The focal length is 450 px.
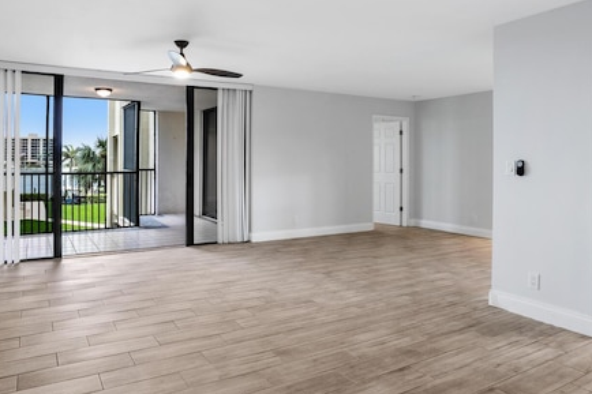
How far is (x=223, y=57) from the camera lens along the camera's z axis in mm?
5277

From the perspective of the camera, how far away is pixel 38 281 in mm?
4810

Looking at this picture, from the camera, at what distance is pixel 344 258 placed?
19.8ft

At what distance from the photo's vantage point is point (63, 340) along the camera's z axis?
326cm

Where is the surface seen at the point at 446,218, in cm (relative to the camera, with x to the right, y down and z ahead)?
(282, 39, 844)

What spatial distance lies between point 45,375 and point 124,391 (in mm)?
570

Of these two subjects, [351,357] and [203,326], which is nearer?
[351,357]

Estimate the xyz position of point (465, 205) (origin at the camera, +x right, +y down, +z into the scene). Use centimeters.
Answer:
(304, 13, 805)

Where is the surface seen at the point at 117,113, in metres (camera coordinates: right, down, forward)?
(-4.25, -2.00, 10.54)

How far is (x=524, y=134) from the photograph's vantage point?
372 centimetres

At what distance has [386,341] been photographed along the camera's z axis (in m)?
3.27

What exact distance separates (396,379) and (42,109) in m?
5.62

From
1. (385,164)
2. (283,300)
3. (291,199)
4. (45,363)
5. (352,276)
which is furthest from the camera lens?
(385,164)

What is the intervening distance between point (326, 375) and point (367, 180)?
5.85 meters

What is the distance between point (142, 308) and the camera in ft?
13.0

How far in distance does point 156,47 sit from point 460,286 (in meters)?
4.08

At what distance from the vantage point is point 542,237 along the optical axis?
365 cm

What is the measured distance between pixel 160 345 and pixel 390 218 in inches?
266

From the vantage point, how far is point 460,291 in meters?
4.53

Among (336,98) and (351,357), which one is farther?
(336,98)

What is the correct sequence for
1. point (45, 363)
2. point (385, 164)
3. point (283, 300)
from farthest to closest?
point (385, 164) > point (283, 300) > point (45, 363)

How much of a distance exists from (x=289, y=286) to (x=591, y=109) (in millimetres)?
3059

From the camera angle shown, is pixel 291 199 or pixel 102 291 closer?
pixel 102 291
